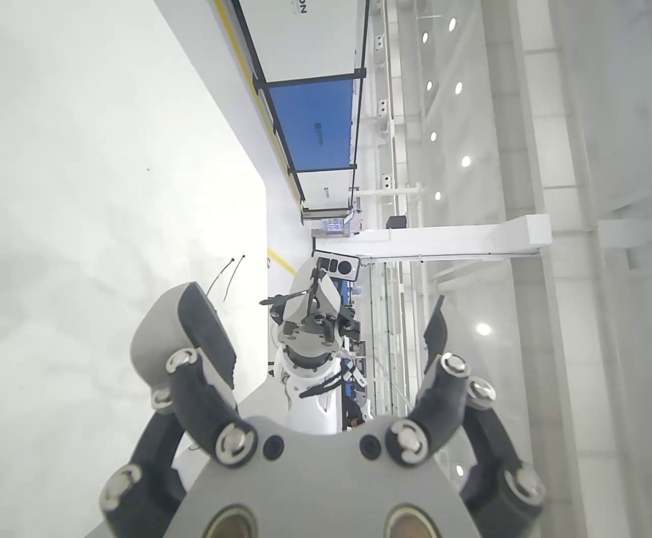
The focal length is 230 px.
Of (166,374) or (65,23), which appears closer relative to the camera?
(166,374)

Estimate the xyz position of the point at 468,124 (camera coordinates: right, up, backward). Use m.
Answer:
(2.388, 2.339, -3.600)

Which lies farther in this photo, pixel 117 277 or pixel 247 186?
pixel 247 186

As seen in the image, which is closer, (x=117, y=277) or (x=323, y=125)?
(x=117, y=277)

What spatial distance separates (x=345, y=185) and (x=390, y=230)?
46.55 inches

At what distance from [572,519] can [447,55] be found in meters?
6.444

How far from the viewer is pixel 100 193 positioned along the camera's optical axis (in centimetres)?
21.2

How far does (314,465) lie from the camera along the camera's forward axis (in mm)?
54

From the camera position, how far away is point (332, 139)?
191.3 cm

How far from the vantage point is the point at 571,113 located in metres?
2.678

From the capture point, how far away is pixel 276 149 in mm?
2019

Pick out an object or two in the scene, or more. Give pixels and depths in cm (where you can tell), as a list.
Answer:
- worktop (102, 153): 21.3 cm
- zip tie (234, 273)

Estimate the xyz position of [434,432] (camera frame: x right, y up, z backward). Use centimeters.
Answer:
(3.2, -4.4, -6.2)

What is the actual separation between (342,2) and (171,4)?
2.629 feet

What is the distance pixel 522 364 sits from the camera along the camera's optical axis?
301.9 centimetres

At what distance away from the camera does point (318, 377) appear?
0.309 metres

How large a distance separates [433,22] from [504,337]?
539.2 centimetres

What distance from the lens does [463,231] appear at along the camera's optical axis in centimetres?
315.0
